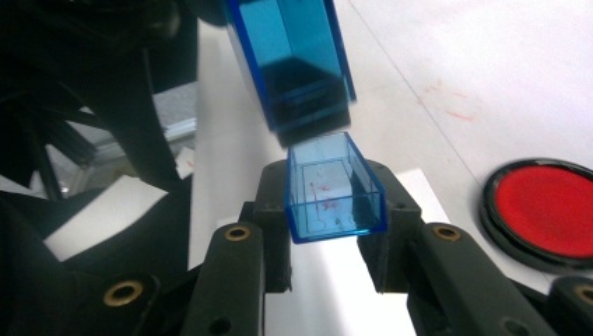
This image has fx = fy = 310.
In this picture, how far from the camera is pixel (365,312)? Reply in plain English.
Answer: The range from the camera to pixel (365,312) is 164 millimetres.
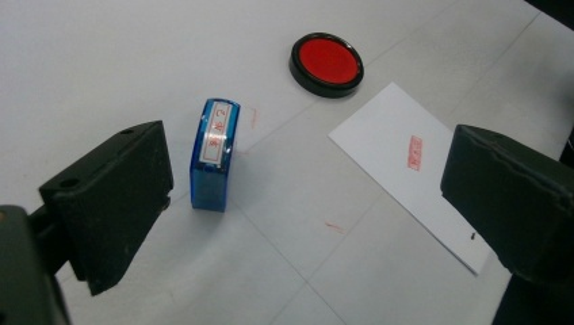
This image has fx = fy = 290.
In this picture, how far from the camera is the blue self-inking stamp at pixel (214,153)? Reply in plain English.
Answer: The range from the camera to the blue self-inking stamp at pixel (214,153) is 147 millimetres.
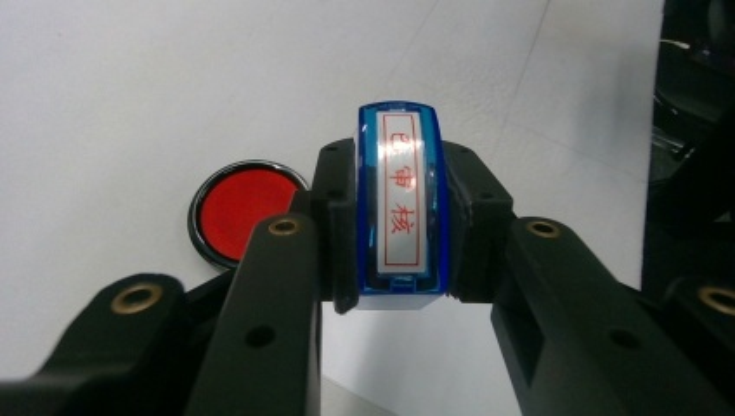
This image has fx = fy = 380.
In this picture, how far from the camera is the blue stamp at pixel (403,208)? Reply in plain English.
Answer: The range from the camera to the blue stamp at pixel (403,208) is 96 millimetres.
